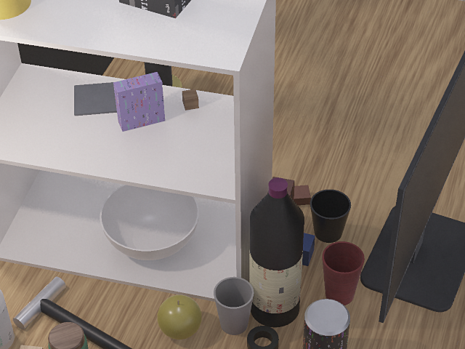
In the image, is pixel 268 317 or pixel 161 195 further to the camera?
pixel 161 195

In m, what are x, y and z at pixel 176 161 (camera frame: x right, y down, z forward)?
(-0.093, -0.022, 1.687)

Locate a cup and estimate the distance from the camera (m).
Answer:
[344,263], 1.812 m

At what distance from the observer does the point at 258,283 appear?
1.716 m

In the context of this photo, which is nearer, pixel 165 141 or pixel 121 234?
pixel 165 141

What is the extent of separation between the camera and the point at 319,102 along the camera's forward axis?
7.209ft

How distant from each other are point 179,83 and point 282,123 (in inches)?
9.44

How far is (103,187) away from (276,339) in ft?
1.629

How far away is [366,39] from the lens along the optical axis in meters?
2.347

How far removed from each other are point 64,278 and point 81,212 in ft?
0.512

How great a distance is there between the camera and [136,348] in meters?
1.755

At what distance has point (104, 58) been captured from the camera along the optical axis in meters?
2.634

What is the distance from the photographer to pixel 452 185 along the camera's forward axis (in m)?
2.018

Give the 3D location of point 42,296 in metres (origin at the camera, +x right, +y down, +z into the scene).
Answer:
(-0.334, 0.214, 1.804)

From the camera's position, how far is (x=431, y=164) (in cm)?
161.7

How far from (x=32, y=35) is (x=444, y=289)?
2.782 ft

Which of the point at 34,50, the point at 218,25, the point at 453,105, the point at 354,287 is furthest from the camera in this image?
the point at 34,50

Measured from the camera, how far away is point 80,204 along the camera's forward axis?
1982mm
